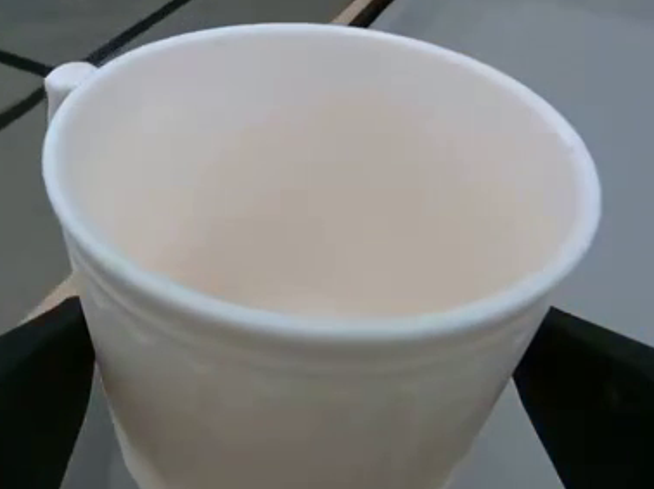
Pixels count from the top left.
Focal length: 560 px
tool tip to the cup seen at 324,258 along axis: 2.5 cm
